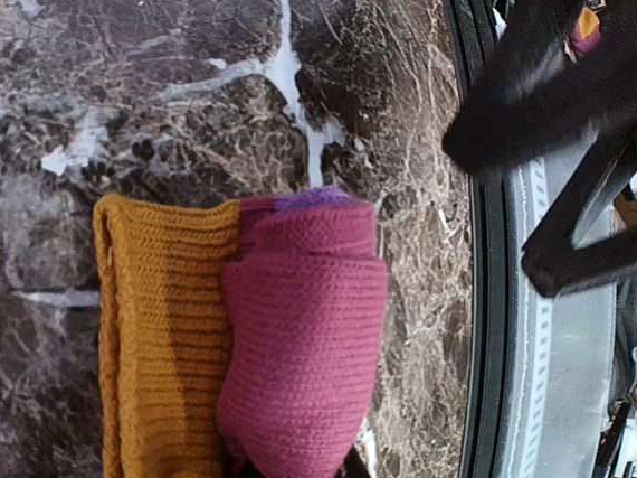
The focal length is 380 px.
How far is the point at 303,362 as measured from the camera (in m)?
0.065

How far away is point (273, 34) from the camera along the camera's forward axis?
11.6 cm

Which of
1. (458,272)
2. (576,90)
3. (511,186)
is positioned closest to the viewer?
(576,90)

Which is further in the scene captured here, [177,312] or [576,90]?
[177,312]

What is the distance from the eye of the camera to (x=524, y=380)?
21.2 cm

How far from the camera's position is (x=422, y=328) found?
151 mm

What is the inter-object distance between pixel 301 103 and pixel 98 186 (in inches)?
2.73

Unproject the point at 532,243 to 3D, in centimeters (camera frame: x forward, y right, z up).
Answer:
(9.2, 5.7, -0.1)

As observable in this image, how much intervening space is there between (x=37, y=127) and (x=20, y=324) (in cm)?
4.6

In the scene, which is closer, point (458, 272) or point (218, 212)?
point (218, 212)

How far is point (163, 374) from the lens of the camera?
0.236ft

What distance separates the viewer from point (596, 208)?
0.084m

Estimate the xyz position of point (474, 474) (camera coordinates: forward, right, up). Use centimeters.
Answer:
(17.9, 9.2, -13.3)

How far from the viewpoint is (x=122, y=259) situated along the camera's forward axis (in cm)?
6.9

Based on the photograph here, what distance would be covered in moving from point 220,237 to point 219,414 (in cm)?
3.8

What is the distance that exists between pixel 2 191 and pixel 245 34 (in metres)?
0.085

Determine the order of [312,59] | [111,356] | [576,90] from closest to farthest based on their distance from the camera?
[576,90], [111,356], [312,59]

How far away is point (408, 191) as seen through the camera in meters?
0.151

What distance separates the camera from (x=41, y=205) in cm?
7.1

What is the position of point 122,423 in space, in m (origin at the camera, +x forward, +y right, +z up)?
(0.062, -0.038, -0.036)

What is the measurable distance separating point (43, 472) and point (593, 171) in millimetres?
161

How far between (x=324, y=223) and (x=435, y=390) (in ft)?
0.400

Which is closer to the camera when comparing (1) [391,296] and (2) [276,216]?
(2) [276,216]
